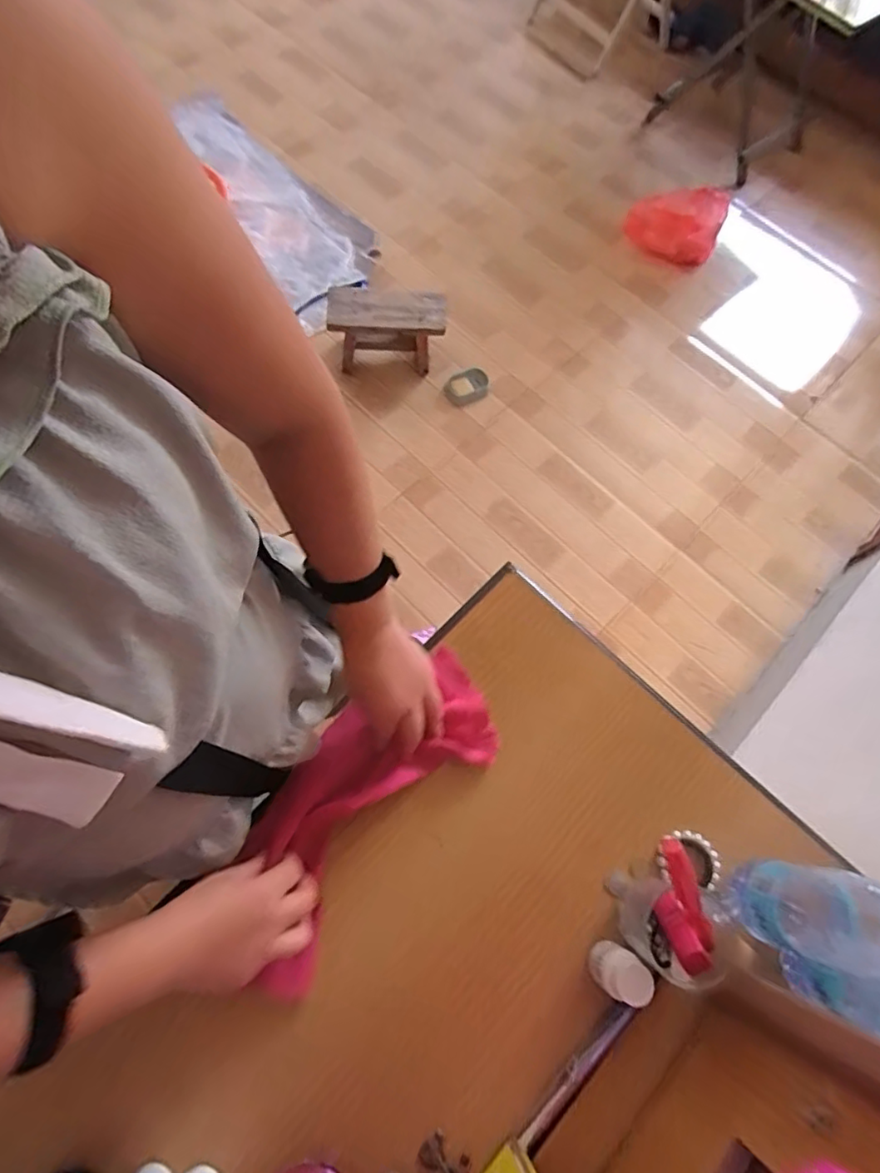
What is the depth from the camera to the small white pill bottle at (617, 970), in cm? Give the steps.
Edges: (592, 947), (650, 1002)
Real size across the line of sight ≈ 6.9 cm
Apparent size = √((650 − 592)² + (1002 − 947)²) = 80 px
Focal length ≈ 580 px
Depth = focal length × real size / apparent size = 580 × 6.9 / 80 = 50.0 cm
